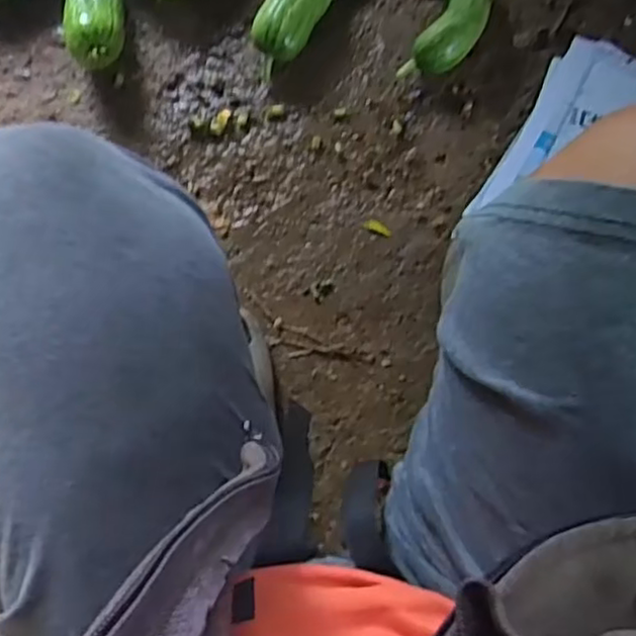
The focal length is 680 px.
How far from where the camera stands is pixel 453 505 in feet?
1.186

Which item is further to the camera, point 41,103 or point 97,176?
point 41,103

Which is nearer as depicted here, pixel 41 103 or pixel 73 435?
pixel 73 435

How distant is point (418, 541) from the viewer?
1.282 ft

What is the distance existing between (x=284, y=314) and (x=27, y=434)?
0.431 metres

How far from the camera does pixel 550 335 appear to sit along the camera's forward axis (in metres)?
0.295

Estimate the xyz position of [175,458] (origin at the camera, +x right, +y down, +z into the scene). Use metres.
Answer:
(-0.078, 0.077, 0.373)

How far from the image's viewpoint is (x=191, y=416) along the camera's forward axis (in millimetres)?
378

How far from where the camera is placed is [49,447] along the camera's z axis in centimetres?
33.4

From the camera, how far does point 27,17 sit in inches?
31.39

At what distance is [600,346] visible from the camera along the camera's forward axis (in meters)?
0.285

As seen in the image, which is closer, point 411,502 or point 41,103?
point 411,502

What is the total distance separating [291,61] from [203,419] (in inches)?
21.77

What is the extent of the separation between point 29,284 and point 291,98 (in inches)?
21.08

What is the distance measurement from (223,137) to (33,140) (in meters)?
0.461

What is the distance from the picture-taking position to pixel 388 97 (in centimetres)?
79.8

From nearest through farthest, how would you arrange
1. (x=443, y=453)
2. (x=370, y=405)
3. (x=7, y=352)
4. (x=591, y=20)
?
(x=7, y=352) → (x=443, y=453) → (x=370, y=405) → (x=591, y=20)

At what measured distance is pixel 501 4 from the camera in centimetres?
82.8

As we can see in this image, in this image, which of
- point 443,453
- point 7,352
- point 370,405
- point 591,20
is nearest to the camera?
point 7,352

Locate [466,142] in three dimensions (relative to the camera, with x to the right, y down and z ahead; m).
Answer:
(0.173, -0.206, 0.792)

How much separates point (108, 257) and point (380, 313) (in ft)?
1.474

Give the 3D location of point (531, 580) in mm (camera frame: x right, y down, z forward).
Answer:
(72, 89, 235)

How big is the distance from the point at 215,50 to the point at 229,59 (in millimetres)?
21
